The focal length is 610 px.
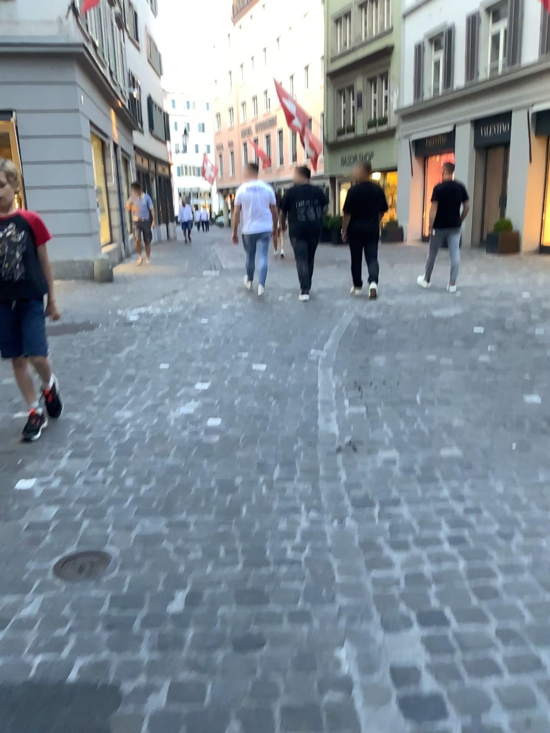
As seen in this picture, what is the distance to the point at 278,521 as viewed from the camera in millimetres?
2395

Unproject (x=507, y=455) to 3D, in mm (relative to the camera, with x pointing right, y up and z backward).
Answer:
(1123, -466, -2926)

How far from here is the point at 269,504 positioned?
8.35ft

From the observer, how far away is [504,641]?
5.55ft

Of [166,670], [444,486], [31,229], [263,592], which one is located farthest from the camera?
[31,229]

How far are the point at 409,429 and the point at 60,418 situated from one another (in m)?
2.02

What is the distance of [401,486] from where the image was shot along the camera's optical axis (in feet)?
8.77

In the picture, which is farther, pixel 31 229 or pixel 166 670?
pixel 31 229

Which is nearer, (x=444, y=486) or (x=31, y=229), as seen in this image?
(x=444, y=486)

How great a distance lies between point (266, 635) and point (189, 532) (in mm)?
646

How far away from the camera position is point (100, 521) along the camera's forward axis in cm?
238

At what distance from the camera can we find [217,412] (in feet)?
12.2

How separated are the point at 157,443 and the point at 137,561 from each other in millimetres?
1120

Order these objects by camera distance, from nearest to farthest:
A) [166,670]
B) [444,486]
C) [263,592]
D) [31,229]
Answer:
[166,670] < [263,592] < [444,486] < [31,229]

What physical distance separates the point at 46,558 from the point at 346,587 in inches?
41.4

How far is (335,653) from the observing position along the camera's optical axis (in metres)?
1.67

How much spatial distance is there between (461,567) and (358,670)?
611 millimetres

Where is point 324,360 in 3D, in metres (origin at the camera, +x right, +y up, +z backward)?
(0.41, -0.02, -4.93)

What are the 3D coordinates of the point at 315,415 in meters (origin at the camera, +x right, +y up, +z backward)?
(0.25, -0.34, -3.68)

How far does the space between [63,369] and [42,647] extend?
3.18 meters

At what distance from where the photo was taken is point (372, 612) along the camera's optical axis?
184cm

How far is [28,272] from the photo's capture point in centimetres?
312
